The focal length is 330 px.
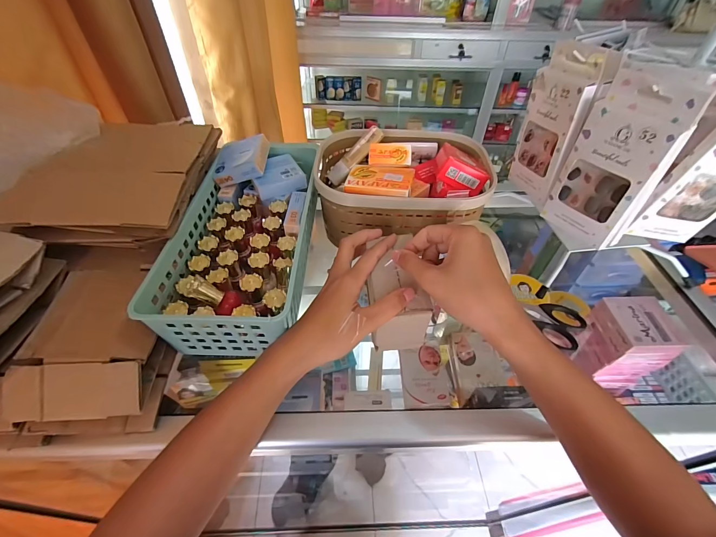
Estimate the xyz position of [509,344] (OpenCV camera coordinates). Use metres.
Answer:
(0.111, 0.055, 0.240)

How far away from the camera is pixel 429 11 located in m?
1.520

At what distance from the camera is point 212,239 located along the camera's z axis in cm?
37.6

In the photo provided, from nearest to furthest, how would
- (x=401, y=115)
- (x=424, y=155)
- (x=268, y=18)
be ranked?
(x=424, y=155)
(x=268, y=18)
(x=401, y=115)

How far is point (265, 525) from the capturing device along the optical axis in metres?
1.068

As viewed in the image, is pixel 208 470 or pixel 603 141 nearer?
pixel 208 470

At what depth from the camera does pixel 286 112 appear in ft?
4.329

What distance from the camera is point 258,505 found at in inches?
43.42

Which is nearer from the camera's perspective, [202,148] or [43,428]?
[43,428]

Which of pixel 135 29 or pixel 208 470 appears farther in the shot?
pixel 135 29

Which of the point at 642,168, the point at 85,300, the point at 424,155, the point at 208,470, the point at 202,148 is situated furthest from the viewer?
the point at 424,155

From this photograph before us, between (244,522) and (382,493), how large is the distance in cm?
46.2

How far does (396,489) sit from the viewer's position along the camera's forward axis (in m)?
1.130

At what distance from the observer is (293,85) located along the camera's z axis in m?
1.323

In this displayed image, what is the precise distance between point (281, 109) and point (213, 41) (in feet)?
1.609

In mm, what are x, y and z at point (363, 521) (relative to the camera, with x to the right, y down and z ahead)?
(19, 832, 1083)

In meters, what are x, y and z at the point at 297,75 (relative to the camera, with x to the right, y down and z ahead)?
(-0.245, -0.775, 1.320)

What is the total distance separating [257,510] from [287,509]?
10.2 cm

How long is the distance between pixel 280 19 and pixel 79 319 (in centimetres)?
121.8

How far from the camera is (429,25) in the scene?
142.0cm

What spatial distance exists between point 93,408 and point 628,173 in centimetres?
49.5

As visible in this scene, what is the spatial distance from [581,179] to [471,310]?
0.185 m

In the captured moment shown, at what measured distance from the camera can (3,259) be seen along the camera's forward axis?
28.1cm
